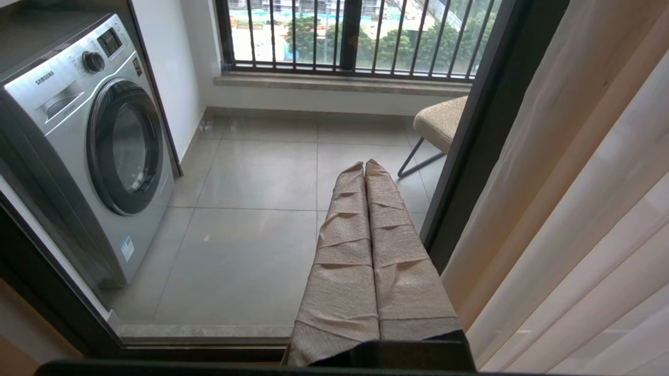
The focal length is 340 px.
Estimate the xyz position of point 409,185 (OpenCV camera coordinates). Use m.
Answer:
(0.388, -0.018, 1.731)

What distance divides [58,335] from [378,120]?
5.709 feet

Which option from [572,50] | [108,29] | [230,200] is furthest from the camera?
[230,200]

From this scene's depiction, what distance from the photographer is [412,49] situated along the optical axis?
1.928 meters

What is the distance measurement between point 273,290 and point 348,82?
124.3 cm

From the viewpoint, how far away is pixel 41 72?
2.641 ft

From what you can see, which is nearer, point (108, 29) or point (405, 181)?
point (108, 29)

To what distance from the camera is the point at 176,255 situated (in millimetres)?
1358

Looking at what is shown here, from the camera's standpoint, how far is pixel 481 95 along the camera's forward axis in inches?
19.51

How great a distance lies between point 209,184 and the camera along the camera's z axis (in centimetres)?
164.0

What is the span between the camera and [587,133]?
0.983 ft

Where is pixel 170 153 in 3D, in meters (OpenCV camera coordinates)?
(-0.734, -0.162, 1.532)

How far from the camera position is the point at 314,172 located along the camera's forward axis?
1.733 meters

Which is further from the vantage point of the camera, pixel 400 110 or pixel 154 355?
pixel 400 110

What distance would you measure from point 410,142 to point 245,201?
98.3cm

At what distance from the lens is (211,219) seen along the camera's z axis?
4.891 ft

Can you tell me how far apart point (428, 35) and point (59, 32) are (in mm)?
1644

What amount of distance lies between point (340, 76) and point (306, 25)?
333mm

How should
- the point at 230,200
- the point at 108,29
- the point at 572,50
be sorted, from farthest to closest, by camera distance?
the point at 230,200, the point at 108,29, the point at 572,50

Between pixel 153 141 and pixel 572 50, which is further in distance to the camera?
pixel 153 141

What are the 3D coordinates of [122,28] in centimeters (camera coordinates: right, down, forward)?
(-69.9, -53.4, 112.3)

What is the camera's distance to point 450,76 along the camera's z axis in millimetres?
2023

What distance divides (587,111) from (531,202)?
10.7 centimetres
